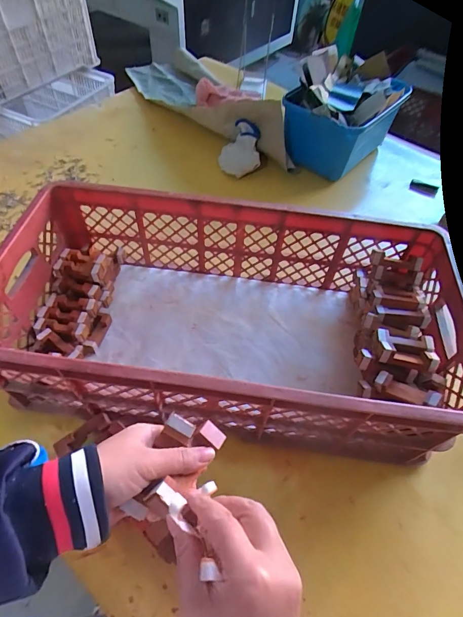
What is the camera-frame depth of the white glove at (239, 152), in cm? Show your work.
Edges: (239, 118), (239, 178)
Physical span across the view ≈ 15.0 cm
Span in pixels = 178 − 118 = 60 px
Focal length ≈ 360 px
Distance from the camera = focal length × physical span / span in pixels = 360 × 15.0 / 60 = 90.0 cm
